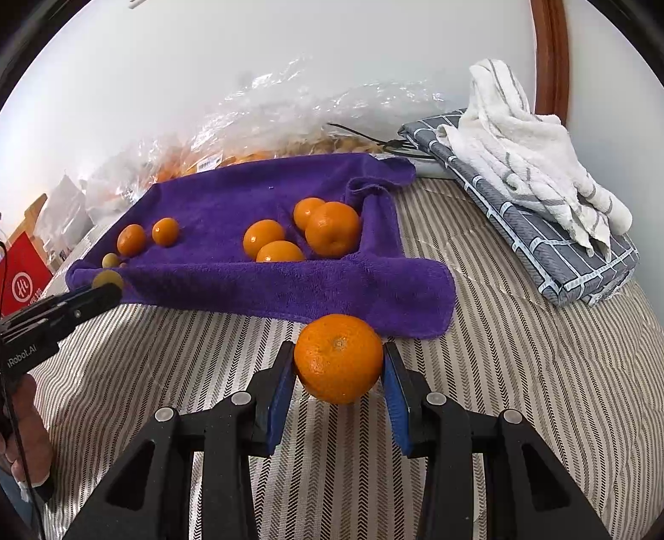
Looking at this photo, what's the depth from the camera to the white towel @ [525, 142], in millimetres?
178 millimetres
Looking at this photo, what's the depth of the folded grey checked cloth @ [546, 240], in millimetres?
158 millimetres
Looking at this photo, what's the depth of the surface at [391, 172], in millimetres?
275 millimetres
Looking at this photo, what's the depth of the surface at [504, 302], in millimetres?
156 millimetres
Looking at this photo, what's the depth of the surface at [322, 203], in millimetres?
214 millimetres
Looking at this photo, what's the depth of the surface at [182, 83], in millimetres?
357 millimetres
